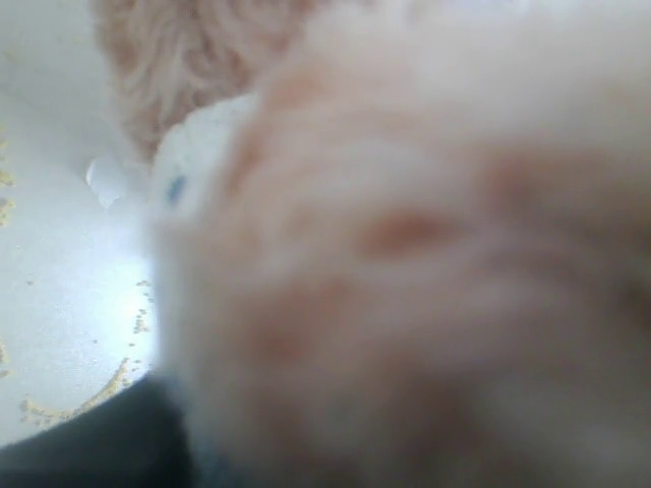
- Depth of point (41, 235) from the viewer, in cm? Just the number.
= 18.5
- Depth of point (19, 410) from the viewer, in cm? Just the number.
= 17.9
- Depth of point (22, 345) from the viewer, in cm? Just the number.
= 17.9
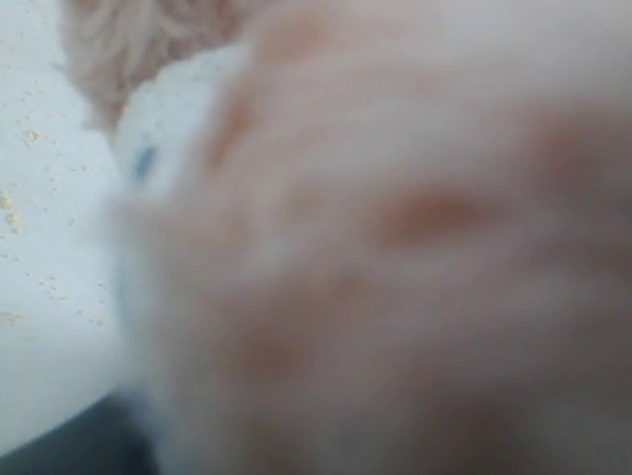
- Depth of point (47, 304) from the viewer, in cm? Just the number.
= 31.4
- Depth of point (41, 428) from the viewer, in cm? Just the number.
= 28.5
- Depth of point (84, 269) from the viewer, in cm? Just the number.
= 34.3
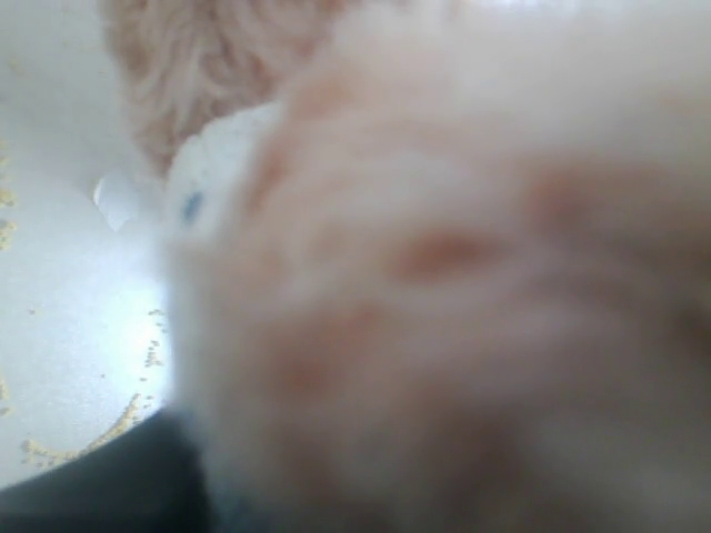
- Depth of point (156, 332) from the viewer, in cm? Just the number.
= 23.9
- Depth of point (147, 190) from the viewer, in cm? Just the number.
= 23.2
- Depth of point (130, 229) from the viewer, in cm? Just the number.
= 22.4
